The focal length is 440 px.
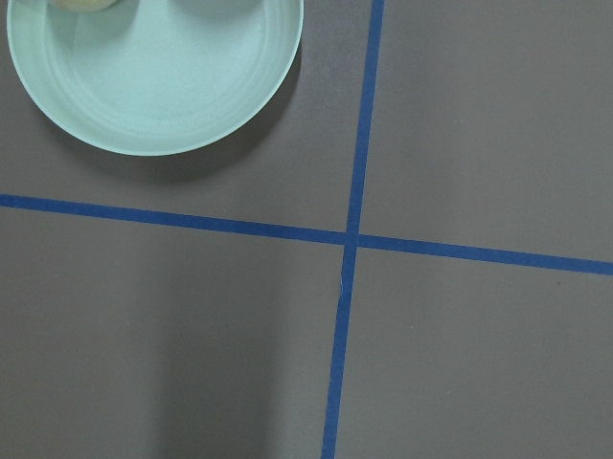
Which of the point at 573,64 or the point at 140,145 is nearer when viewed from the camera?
the point at 140,145

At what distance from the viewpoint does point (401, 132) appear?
359 millimetres

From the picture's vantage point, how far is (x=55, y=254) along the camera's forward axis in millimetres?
353

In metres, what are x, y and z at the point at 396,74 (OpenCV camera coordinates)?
(0.073, -0.126, 0.362)

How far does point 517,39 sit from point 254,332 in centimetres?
32.2

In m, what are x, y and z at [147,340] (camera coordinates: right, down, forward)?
(-0.125, 0.089, 0.348)

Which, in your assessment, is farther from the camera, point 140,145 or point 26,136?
point 26,136

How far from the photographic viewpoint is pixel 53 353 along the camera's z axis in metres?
0.348

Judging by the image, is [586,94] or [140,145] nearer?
[140,145]

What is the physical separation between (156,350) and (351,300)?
6.25 inches

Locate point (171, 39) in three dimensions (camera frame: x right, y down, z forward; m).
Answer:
(-0.110, -0.154, 0.361)

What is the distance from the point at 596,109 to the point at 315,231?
250 mm

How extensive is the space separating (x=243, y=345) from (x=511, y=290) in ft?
0.709

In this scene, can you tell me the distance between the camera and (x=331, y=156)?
35.8 centimetres

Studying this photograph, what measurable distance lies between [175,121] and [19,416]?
26.3 centimetres

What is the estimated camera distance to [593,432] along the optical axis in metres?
0.341

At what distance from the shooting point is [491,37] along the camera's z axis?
0.364m

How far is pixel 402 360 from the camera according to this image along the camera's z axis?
346 millimetres

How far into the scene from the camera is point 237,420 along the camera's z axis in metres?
0.344

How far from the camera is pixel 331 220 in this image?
0.354 metres

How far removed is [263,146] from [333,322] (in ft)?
0.498
